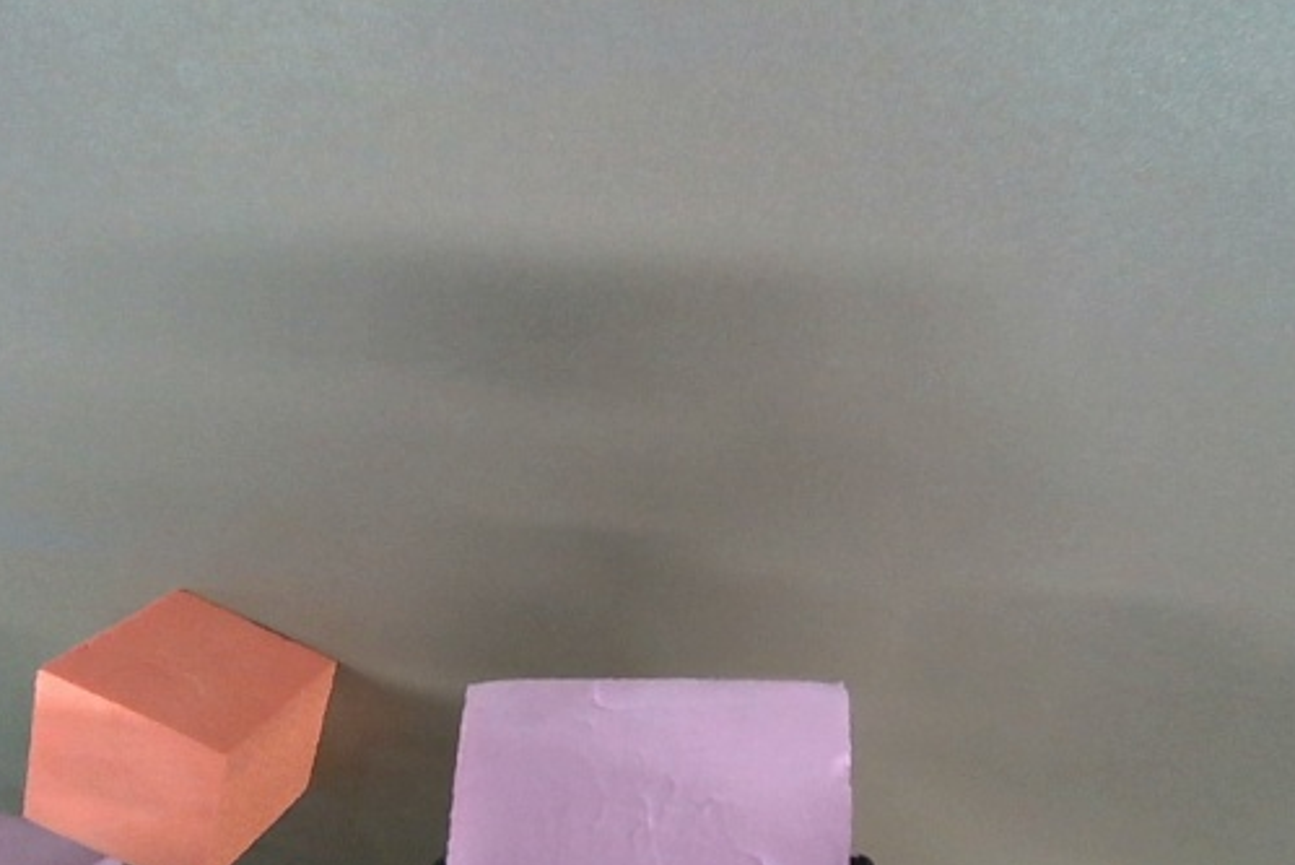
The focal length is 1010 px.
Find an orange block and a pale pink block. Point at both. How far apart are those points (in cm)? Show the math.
Orange block: at (177, 723), depth ≈ 28.6 cm
Pale pink block: at (650, 850), depth ≈ 13.9 cm
Gap across the image ≈ 14.7 cm
Depth gap = 28.6 - 13.9 = 14.7 cm
Distance = √(gap across the image² + depth gap²) = √(14.7² + 14.7²) = 20.8 cm
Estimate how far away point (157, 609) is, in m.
0.327
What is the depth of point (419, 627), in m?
0.326
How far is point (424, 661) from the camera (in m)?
0.330
